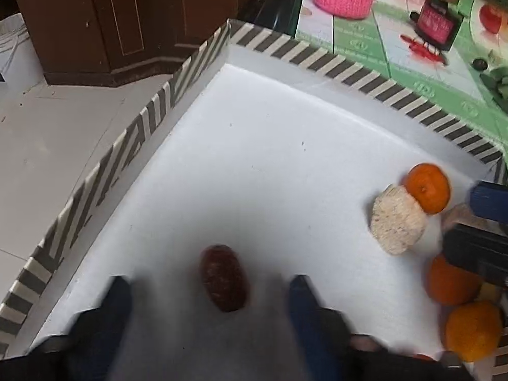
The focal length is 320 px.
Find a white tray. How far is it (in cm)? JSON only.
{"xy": [275, 149], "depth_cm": 17.8}
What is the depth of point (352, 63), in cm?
17.4
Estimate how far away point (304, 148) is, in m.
0.181
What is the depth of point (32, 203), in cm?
107.1
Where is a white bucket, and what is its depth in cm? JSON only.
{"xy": [11, 51], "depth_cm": 124.0}
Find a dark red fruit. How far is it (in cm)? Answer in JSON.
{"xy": [224, 278], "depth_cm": 12.1}
